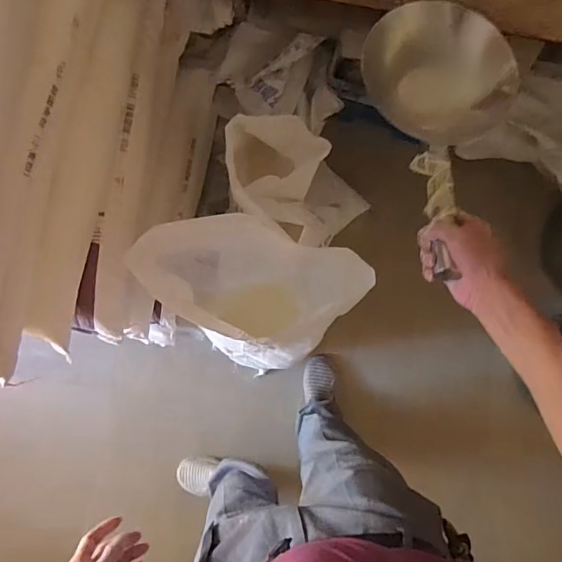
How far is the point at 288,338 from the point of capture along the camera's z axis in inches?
32.96

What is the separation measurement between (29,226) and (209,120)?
2.412ft

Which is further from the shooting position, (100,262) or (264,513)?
(100,262)

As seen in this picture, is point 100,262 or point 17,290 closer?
point 17,290

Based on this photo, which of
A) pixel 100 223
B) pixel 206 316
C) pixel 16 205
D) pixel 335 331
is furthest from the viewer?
pixel 335 331

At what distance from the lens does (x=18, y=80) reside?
538 mm

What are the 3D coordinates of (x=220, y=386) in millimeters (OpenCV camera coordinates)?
(-181, 315, 1418)

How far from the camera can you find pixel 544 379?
45.0cm

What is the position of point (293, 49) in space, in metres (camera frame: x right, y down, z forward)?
(0.035, -0.594, 1.086)

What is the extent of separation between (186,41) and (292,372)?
3.180 ft

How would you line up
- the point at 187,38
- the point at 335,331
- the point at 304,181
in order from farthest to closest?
1. the point at 335,331
2. the point at 187,38
3. the point at 304,181

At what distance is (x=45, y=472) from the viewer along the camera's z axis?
1.491m

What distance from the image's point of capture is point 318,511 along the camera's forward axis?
0.615 m

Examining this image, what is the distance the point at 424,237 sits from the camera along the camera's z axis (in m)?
0.560

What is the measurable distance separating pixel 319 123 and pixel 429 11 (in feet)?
2.208

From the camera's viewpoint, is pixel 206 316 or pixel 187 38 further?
pixel 187 38

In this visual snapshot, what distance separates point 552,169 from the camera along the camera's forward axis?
1130 mm

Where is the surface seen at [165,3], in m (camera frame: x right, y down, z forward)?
(-0.234, -0.573, 0.880)

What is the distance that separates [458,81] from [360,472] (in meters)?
0.592

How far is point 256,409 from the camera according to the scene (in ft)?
4.670

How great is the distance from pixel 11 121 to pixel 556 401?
68.7 cm

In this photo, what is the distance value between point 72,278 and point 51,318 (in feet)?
0.249

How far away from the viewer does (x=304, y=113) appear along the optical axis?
124.8 cm
